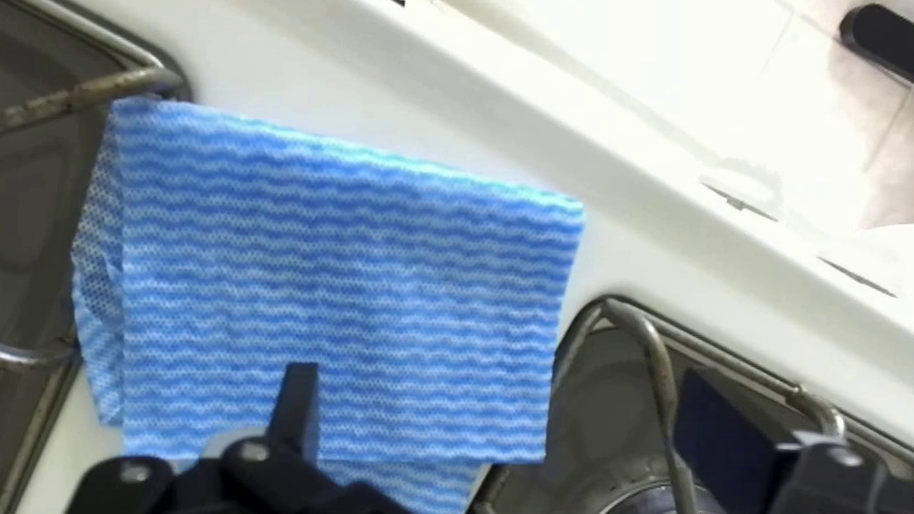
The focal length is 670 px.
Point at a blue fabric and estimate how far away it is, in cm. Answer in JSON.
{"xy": [339, 288], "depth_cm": 24.8}
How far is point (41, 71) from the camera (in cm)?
22.9
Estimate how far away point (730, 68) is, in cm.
117.6
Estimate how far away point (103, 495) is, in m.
0.10
